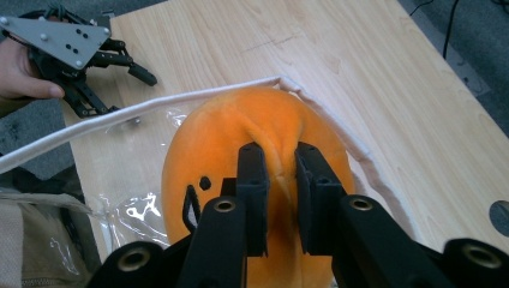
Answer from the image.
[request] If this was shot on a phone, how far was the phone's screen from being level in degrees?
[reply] approximately 18°
